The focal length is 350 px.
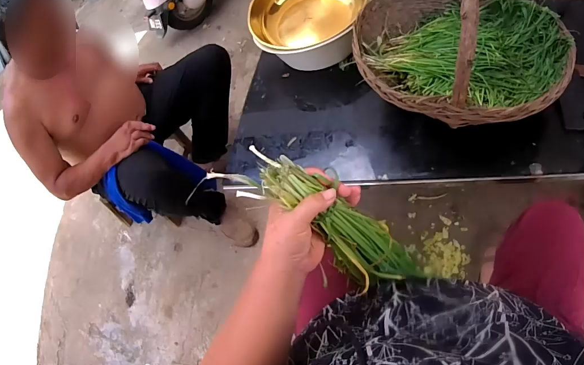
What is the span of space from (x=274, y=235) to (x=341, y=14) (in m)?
0.695

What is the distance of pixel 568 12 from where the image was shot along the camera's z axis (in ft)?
4.299

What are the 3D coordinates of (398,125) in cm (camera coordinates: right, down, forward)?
(22.1, -12.0, 70.1)

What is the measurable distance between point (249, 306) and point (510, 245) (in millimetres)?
469

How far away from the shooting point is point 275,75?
0.916 m

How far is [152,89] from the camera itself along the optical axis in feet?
3.855

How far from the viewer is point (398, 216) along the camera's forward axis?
1.059 meters

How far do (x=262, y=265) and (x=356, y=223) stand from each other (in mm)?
118

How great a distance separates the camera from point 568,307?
389mm

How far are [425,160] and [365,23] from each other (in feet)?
1.026

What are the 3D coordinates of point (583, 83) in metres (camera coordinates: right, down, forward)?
(0.649, -0.231, 0.561)

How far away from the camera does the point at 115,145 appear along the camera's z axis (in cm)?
87.3

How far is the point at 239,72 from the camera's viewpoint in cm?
175.4

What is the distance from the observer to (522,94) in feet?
1.843

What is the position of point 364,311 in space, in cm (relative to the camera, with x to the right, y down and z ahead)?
(8.4, 16.0, 40.6)

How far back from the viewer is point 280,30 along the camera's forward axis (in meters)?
0.886
